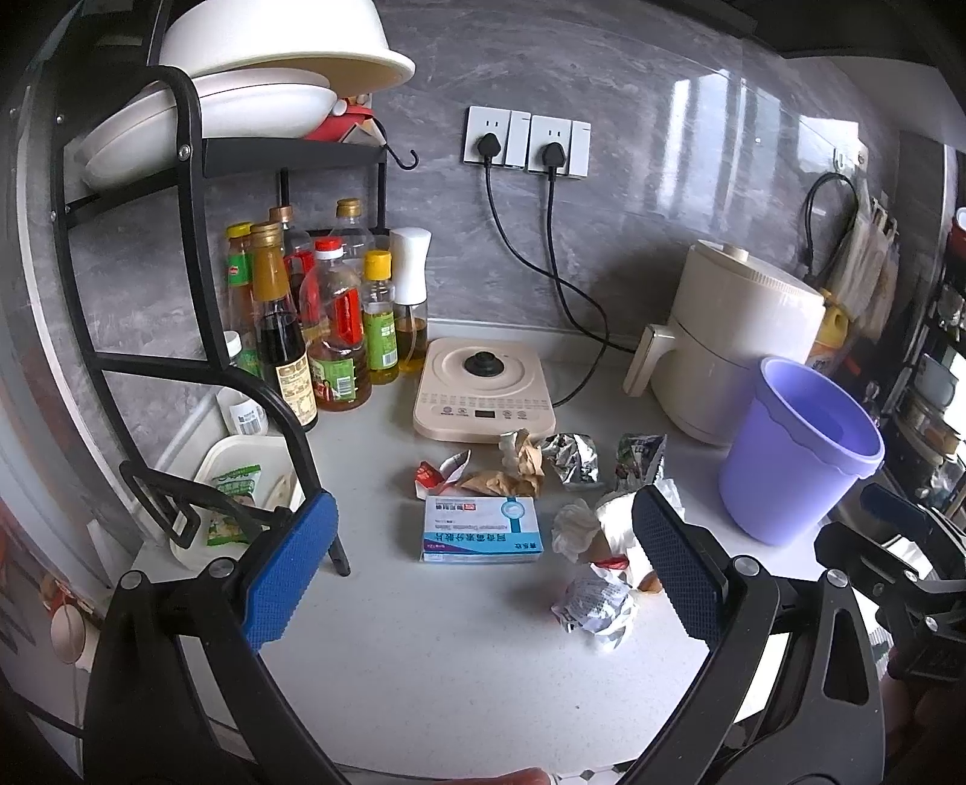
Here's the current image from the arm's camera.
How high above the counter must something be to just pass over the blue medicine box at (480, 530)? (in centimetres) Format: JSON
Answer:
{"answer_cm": 2.3}
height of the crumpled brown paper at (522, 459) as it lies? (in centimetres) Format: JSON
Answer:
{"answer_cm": 7.1}
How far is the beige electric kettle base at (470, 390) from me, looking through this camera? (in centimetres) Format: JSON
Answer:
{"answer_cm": 47.7}
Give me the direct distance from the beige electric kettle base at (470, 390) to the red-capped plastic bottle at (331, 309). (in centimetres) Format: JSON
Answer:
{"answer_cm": 20.1}
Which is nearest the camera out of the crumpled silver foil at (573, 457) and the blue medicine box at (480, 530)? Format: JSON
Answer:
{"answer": "blue medicine box"}
